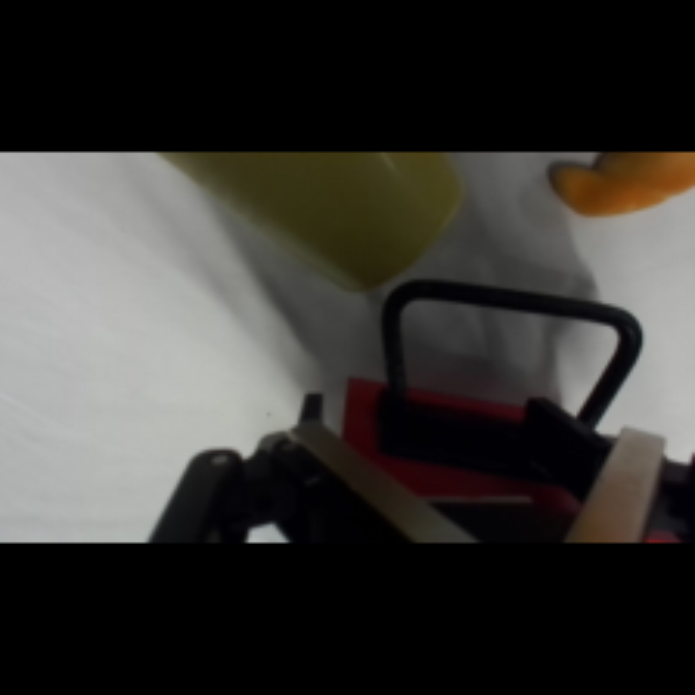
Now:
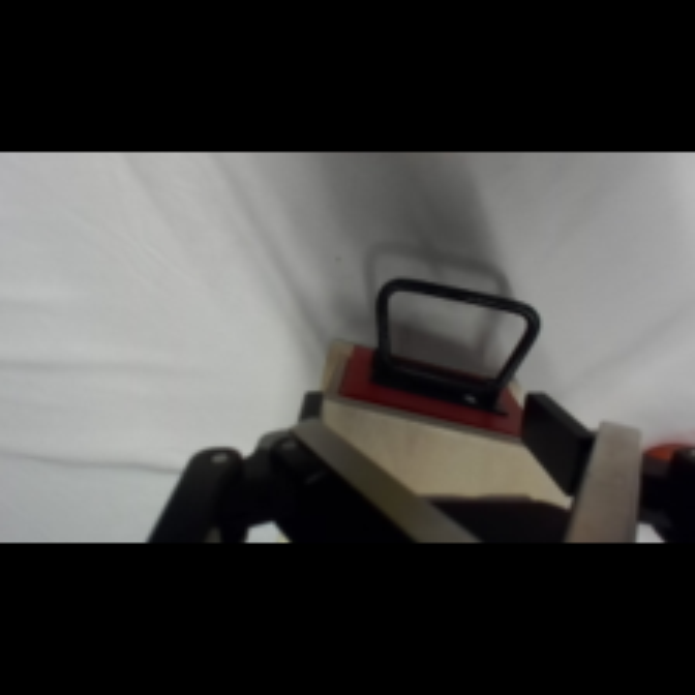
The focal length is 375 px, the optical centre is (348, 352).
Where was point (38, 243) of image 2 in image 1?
out of view
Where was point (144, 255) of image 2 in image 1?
[10, 410]
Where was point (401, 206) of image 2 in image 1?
[350, 354]
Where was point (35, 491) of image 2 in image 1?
out of view
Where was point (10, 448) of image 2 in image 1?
out of view
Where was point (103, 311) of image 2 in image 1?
out of view
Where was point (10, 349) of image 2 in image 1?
out of view
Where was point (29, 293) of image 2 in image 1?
out of view
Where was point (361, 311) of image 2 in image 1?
hidden
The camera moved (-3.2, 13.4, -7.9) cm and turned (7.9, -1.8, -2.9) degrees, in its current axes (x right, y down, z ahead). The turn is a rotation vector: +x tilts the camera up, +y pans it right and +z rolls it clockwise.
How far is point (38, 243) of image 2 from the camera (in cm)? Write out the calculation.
In image 1: out of view, so can't triangulate
Depth ≈ 30.9 cm
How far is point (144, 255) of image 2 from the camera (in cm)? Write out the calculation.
In image 1: (10, 410)
Lens distortion: small
Corrected for the turn = (10, 410) rotated by (-7.9, 1.8, 2.9) degrees = (18, 445)
Shift in y = 445 - 255 = 190 px
Pixels from centre = 445 - 352 = 93 px
Depth = (focal length × move down - pixels from centre × move ahead) / shift = (375 × 13.4 - 93 × (-7.9)) / 190 = (5025 - (-734.7)) / 190 = 5759.7 / 190 = 30.3 cm
